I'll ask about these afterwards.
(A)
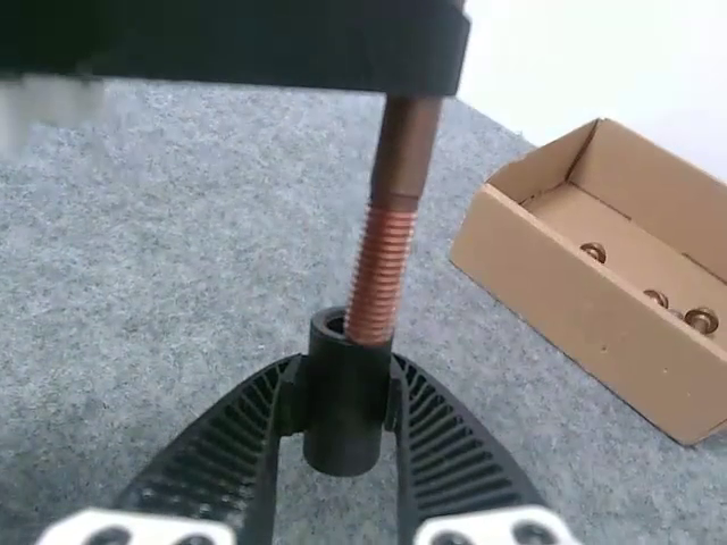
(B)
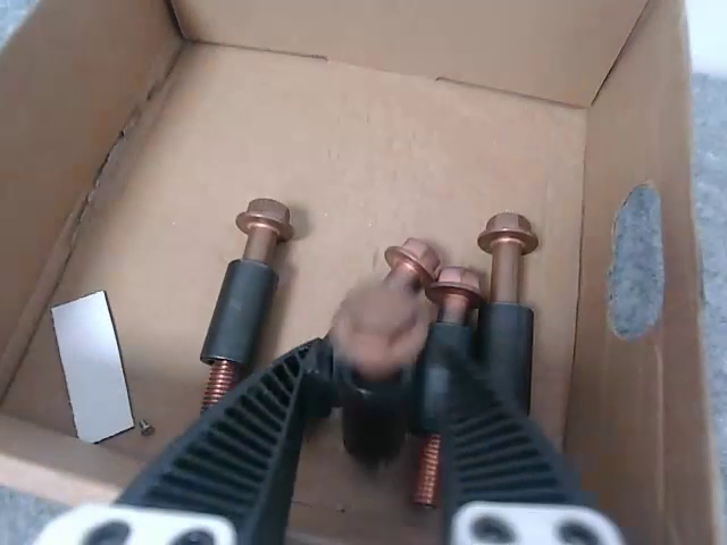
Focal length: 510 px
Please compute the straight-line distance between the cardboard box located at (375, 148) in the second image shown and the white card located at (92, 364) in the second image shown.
About 12.8 centimetres
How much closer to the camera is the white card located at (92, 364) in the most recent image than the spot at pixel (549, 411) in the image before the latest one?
13.4 centimetres
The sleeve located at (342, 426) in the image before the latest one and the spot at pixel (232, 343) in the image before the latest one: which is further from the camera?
The spot at pixel (232, 343) in the image before the latest one
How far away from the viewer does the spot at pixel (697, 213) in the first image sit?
About 40.9 centimetres
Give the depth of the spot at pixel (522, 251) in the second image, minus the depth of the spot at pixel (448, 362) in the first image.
-12.5 centimetres
